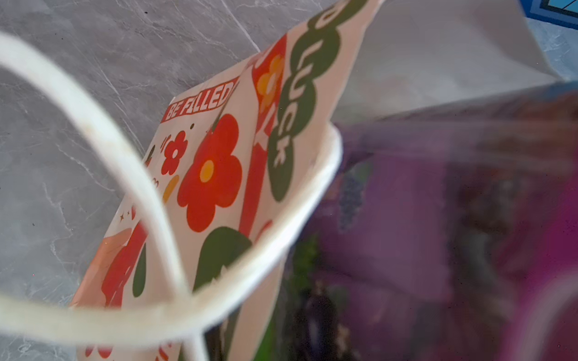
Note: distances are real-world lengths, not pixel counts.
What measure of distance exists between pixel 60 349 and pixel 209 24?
16.02 inches

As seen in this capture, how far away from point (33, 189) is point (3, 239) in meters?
0.055

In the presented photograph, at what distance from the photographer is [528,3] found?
64.5cm

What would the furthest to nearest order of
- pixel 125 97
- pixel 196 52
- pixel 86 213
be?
pixel 196 52 > pixel 125 97 > pixel 86 213

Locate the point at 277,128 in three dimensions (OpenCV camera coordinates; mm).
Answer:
(-4, -16, 102)

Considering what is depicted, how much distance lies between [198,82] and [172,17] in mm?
101

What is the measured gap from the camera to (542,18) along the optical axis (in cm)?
67.5

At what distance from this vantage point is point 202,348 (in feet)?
0.265

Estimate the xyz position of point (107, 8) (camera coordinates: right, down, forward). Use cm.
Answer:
(-24.4, -21.8, 36.9)

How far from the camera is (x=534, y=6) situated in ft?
2.137

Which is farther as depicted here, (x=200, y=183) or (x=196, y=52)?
(x=196, y=52)

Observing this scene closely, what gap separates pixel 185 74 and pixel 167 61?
0.029 m

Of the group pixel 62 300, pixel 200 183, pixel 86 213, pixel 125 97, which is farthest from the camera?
pixel 125 97

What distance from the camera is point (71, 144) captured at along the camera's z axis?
1.030 ft

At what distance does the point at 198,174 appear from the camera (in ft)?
0.434

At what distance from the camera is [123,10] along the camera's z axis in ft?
1.238

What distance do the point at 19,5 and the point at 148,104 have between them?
0.689ft

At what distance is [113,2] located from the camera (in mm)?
375

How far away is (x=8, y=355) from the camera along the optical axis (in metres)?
0.252

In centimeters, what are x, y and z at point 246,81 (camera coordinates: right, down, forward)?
(-1.9, -4.0, 13.0)

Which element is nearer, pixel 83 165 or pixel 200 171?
pixel 200 171

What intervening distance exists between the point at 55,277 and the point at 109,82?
22.0 cm
